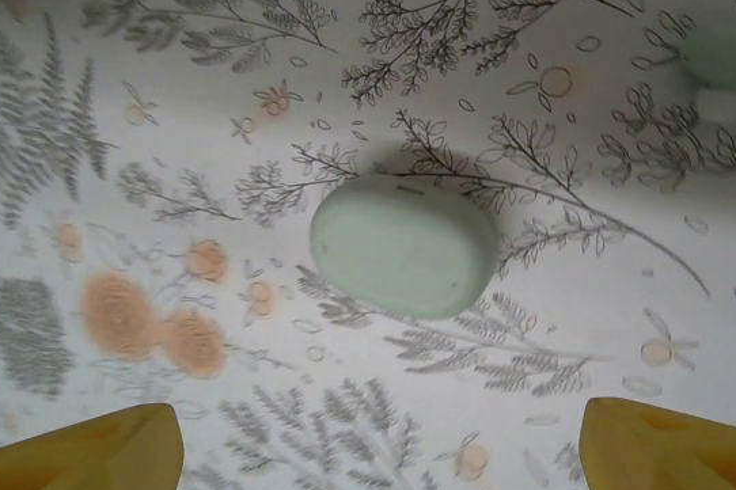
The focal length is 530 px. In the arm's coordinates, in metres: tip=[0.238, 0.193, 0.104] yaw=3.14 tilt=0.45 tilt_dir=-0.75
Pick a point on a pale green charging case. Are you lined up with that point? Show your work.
Pale green charging case: at (405, 245)
Where the gripper would land: (456, 310)
Gap right in the image ≈ -0.014 m
Gap up in the image ≈ 0.020 m
Image right, in the arm's axes = (cos(yaw), sin(yaw)) = (cos(3.14), sin(3.14)) = (-1.000, 0.002)
Image up, in the arm's axes = (-sin(yaw), cos(yaw)) = (-0.002, -1.000)
Move = gap right × image right + gap up × image up = -0.014 × (-1.000, 0.002) + 0.020 × (-0.002, -1.000) = (0.014, -0.020) m
Goal = tip + move = (0.238, 0.193) + (0.014, -0.020) = (0.252, 0.173) m
Distance to move = √(0.014² + (-0.020)²) = 0.024 m
Lined up (within 0.02 m)? 0.024 ≥ 0.02, so no
